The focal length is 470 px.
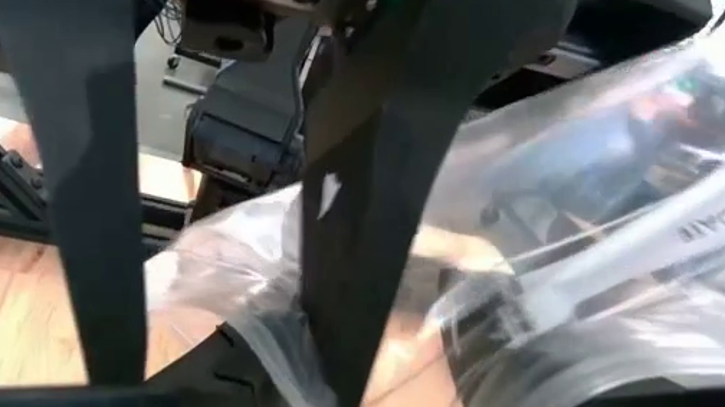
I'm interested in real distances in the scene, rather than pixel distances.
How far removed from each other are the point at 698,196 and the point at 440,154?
0.044m

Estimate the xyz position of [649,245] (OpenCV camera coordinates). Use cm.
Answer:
(4.8, 0.7, 8.1)

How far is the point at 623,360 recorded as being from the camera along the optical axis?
0.219ft

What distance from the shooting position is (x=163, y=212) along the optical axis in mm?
411

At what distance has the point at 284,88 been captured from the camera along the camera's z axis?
13.07 inches

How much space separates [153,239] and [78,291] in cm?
36.4

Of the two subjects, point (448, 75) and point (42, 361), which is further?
point (42, 361)

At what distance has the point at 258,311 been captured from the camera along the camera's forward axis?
7.9 cm

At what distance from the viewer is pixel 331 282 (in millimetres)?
76

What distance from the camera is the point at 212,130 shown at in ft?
1.055

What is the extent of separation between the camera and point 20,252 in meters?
0.332

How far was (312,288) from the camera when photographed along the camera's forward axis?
3.24 inches

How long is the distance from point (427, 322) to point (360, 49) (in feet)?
0.169

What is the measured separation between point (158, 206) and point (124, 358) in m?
0.388

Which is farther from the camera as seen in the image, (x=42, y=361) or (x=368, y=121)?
(x=42, y=361)

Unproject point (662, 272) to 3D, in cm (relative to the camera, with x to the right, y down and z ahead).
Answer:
(5.0, 1.2, 8.1)

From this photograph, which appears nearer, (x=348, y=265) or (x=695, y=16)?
(x=348, y=265)
